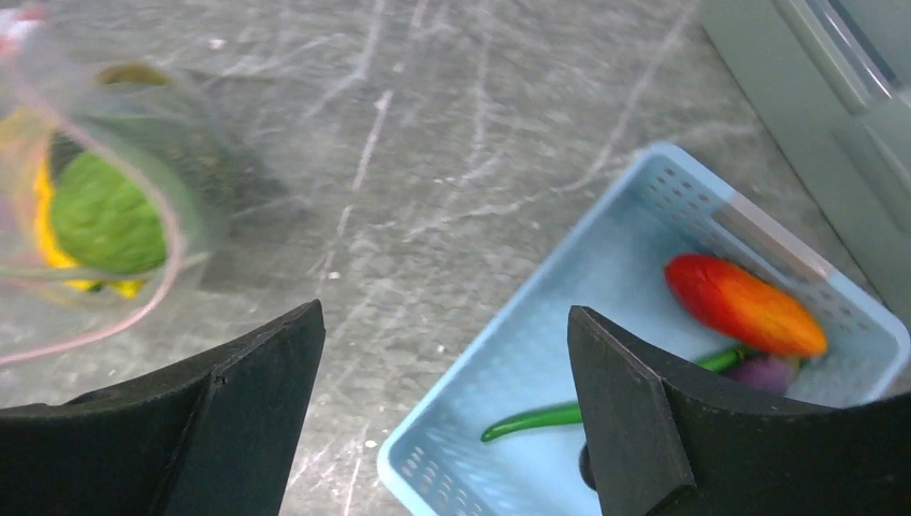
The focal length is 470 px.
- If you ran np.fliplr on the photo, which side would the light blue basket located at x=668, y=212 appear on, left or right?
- Left
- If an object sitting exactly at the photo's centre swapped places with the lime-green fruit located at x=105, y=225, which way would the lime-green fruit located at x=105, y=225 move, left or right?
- Right
